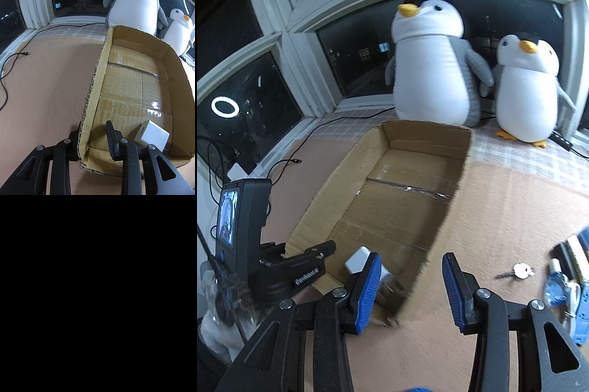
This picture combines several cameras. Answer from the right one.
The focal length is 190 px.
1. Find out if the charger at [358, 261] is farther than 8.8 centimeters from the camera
Yes.
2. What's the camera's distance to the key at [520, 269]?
About 16.7 centimeters from the camera.
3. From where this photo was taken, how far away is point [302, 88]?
About 49.7 centimeters.
